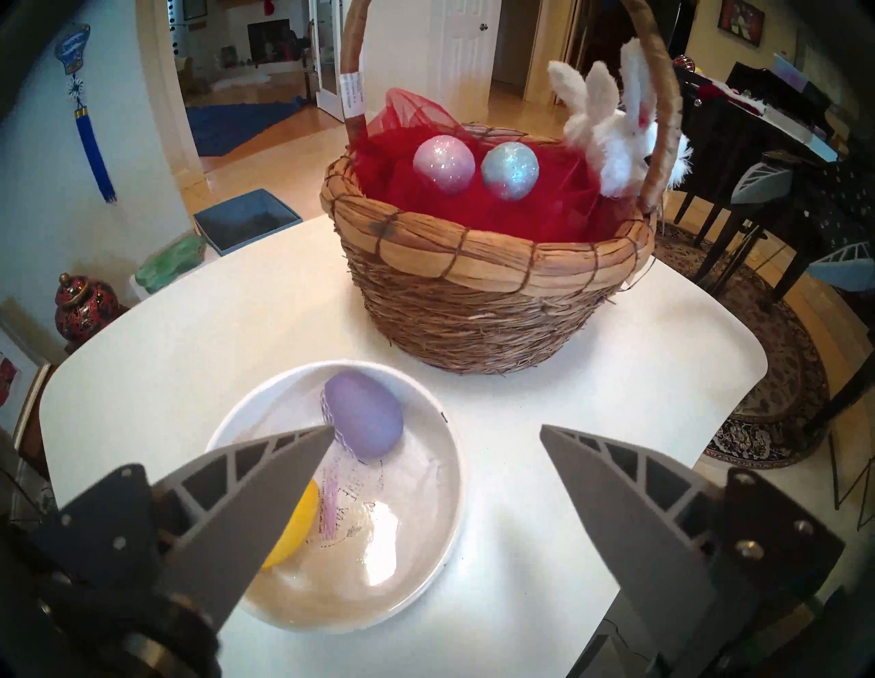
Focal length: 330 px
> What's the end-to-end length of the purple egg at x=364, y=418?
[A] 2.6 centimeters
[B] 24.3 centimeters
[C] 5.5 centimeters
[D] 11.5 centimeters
C
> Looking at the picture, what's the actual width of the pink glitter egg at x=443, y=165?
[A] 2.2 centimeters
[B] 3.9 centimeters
B
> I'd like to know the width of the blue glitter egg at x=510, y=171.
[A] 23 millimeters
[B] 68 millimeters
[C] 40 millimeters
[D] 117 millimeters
C
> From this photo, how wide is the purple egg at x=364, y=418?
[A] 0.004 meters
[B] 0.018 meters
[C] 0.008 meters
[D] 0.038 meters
D
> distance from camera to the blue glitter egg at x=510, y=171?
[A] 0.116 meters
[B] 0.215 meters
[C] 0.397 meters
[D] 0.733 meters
B
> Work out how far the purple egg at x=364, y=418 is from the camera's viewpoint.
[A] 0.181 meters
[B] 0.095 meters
A
